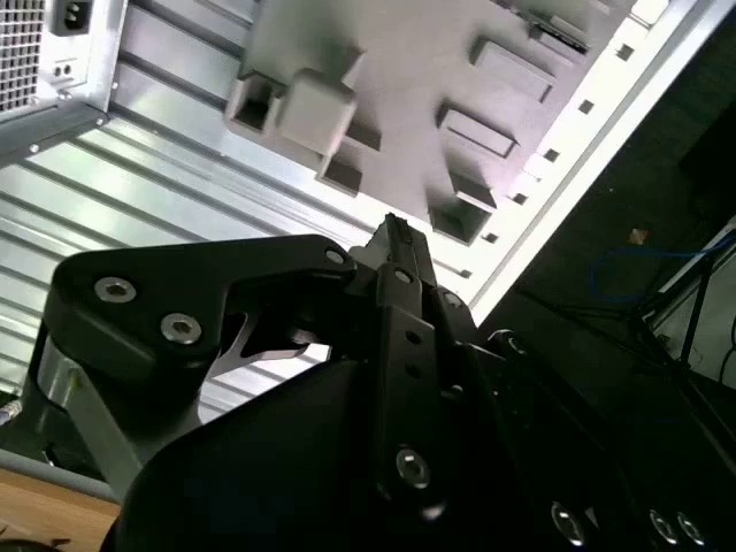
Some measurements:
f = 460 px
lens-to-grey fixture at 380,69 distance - 32.2 cm
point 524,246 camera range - 38.2 cm
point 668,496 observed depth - 9.0 cm
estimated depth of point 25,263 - 42.1 cm
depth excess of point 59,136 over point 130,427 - 22.0 cm
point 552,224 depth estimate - 37.0 cm
